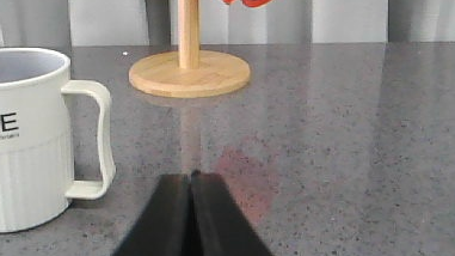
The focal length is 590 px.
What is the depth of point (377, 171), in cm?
42.9
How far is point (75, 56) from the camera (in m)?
0.727
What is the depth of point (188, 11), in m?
0.614
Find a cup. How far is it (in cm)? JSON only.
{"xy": [18, 138], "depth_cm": 34.2}
